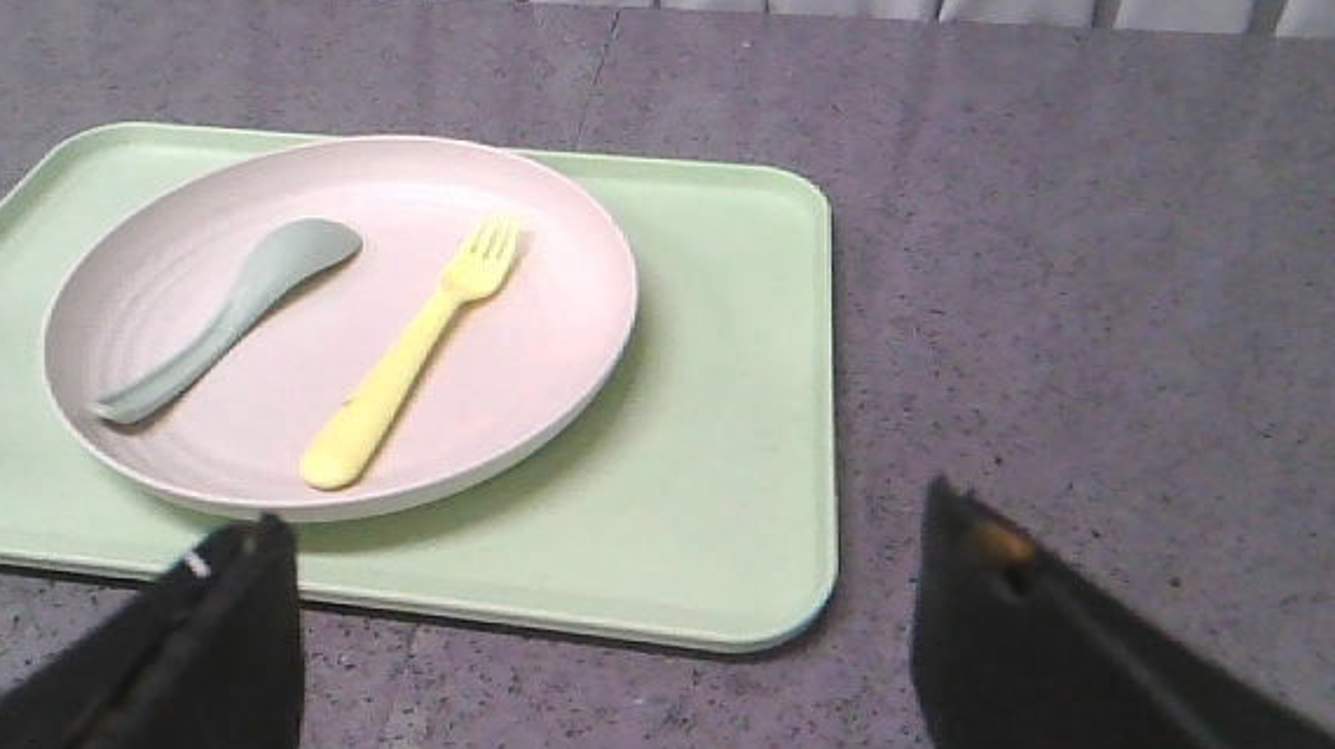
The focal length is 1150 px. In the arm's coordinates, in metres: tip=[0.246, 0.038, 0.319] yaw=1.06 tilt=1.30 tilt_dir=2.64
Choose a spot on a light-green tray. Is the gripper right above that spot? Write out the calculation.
Light-green tray: at (671, 520)
Where the gripper would land: below the picture
Offset right in the picture ≈ 0.016 m
Offset up in the picture ≈ 0.193 m
Picture right, in the arm's axes = (cos(yaw), sin(yaw)) = (cos(1.06), sin(1.06)) = (0.489, 0.872)
Picture up, in the arm's axes = (-sin(yaw), cos(yaw)) = (-0.872, 0.489)
Move = offset right × picture right + offset up × picture up = 0.016 × (0.489, 0.872) + 0.193 × (-0.872, 0.489) = (-0.160, 0.108) m
New position = tip + move = (0.246, 0.038) + (-0.160, 0.108) = (0.086, 0.146) m
Length of the move = √((-0.160)² + 0.108²) = 0.193 m
Lined up (within 0.02 m)? 0.193 ≥ 0.02, so no
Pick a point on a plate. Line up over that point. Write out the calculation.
Plate: at (530, 354)
Where the gripper would land: below the picture
Offset right in the picture ≈ -0.035 m
Offset up in the picture ≈ 0.279 m
Picture right, in the arm's axes = (cos(yaw), sin(yaw)) = (cos(1.06), sin(1.06)) = (0.489, 0.872)
Picture up, in the arm's axes = (-sin(yaw), cos(yaw)) = (-0.872, 0.489)
Move = offset right × picture right + offset up × picture up = -0.035 × (0.489, 0.872) + 0.279 × (-0.872, 0.489) = (-0.260, 0.106) m
New position = tip + move = (0.246, 0.038) + (-0.260, 0.106) = (-0.014, 0.144) m
Length of the move = √((-0.260)² + 0.106²) = 0.281 m
Lined up already (within 0.02 m)? 0.281 ≥ 0.02, so no
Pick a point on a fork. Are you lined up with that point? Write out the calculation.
Fork: at (338, 455)
Where the gripper would land: below the picture
Offset right in the picture ≈ -0.100 m
Offset up in the picture ≈ 0.220 m
Picture right, in the arm's axes = (cos(yaw), sin(yaw)) = (cos(1.06), sin(1.06)) = (0.489, 0.872)
Picture up, in the arm's axes = (-sin(yaw), cos(yaw)) = (-0.872, 0.489)
Move = offset right × picture right + offset up × picture up = -0.100 × (0.489, 0.872) + 0.220 × (-0.872, 0.489) = (-0.241, 0.020) m
New position = tip + move = (0.246, 0.038) + (-0.241, 0.020) = (0.005, 0.058) m
Length of the move = √((-0.241)² + 0.020²) = 0.242 m
Lined up (within 0.02 m)? 0.242 ≥ 0.02, so no
